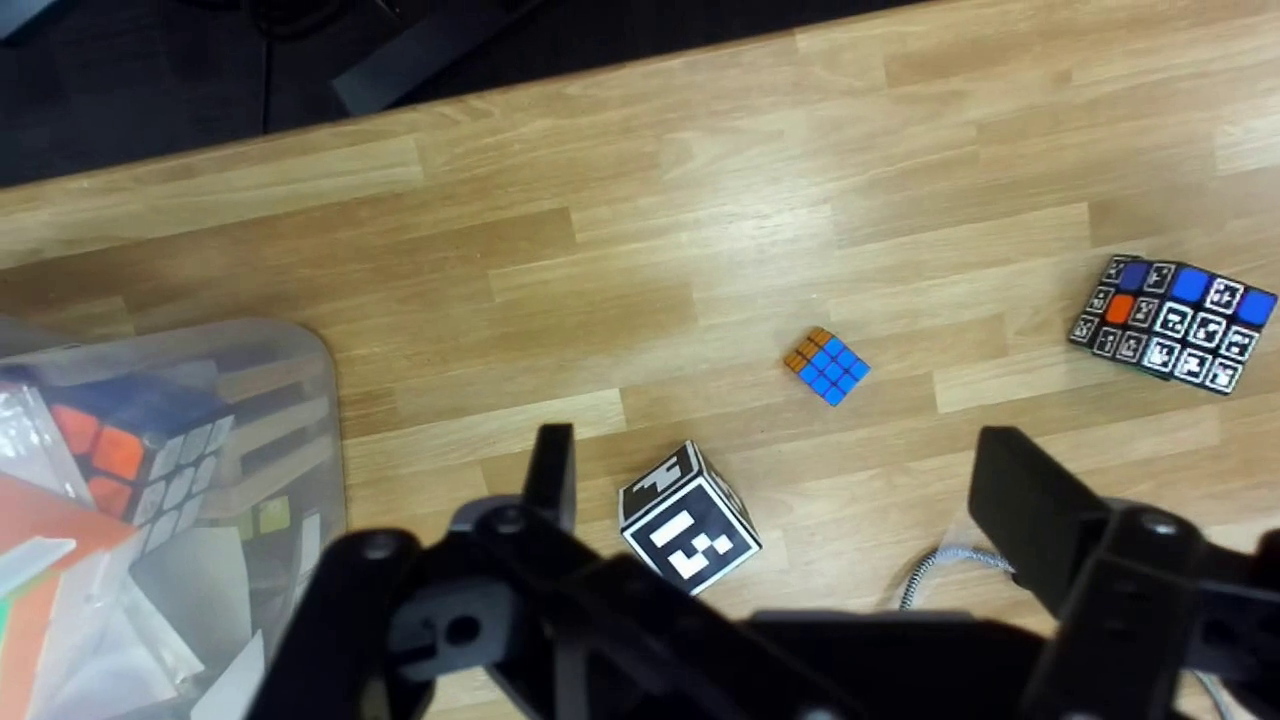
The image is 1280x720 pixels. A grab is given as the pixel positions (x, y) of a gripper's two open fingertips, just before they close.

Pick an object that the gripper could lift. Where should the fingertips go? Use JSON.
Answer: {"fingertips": [[767, 345], [869, 385]]}

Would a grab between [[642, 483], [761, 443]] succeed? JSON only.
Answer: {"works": false, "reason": "finger_hits_object"}

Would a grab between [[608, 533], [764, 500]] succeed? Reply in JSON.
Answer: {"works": true}

